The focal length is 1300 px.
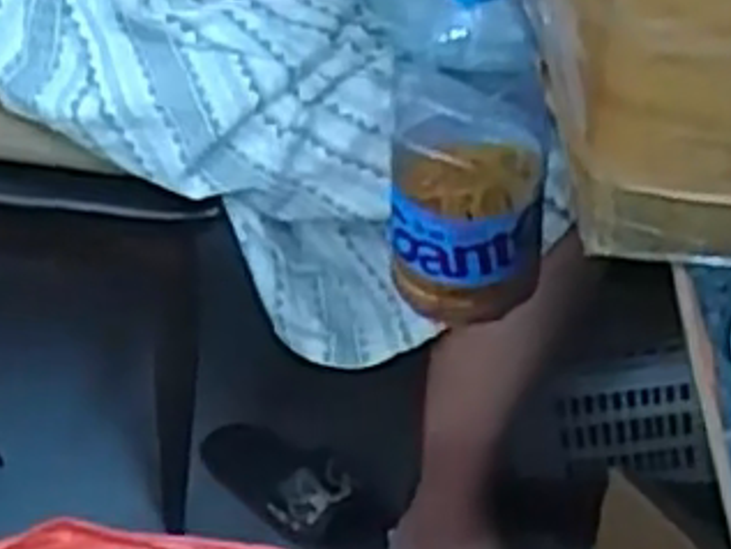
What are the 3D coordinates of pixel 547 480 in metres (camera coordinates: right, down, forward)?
(0.183, 0.207, 1.291)

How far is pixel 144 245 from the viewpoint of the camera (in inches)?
42.74

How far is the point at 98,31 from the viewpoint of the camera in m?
1.046

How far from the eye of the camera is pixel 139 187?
3.488 feet

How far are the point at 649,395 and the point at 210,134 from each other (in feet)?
1.624

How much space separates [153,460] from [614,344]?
0.524 meters

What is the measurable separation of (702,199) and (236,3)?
1.825ft

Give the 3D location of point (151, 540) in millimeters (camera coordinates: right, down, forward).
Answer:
(-97, 123, 615)

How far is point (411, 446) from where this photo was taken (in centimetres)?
134.3

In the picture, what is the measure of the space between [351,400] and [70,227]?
0.376m

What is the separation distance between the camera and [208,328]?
4.334ft

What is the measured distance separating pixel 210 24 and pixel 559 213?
0.300 meters

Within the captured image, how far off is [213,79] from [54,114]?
0.130 m

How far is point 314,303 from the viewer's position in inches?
42.24

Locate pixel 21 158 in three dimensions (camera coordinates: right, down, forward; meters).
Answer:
(-0.272, -0.093, 1.101)

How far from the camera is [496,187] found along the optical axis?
2.574 feet

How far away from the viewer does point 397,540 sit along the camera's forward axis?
1.246 metres

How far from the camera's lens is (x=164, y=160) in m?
1.036
